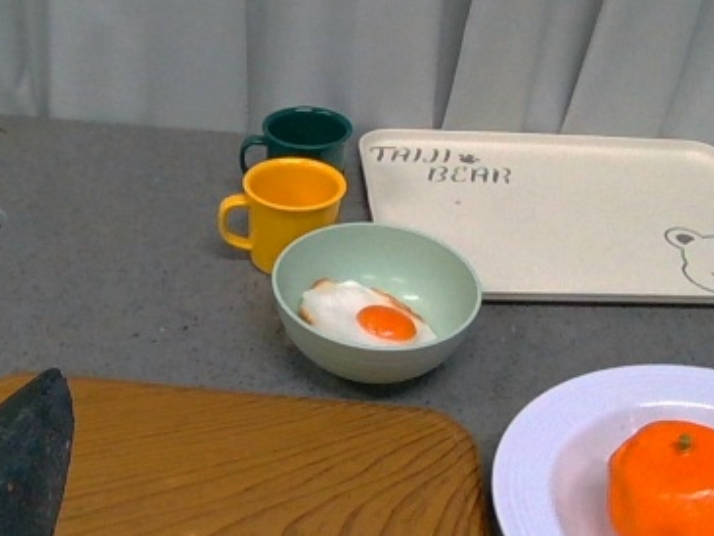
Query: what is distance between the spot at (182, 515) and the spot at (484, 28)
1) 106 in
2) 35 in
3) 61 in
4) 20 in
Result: 4
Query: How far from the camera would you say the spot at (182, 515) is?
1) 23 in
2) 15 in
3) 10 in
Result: 2
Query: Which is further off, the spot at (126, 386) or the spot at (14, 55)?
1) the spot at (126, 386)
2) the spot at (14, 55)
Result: 2
